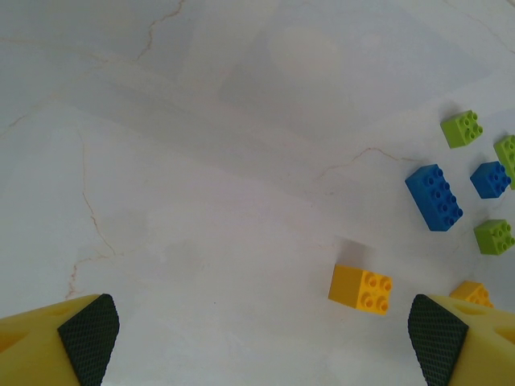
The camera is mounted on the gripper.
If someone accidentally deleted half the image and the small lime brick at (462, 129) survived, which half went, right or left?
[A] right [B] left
B
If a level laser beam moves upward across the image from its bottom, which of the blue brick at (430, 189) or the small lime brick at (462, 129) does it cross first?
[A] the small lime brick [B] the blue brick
B
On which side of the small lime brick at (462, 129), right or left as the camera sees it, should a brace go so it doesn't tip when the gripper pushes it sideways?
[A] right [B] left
A
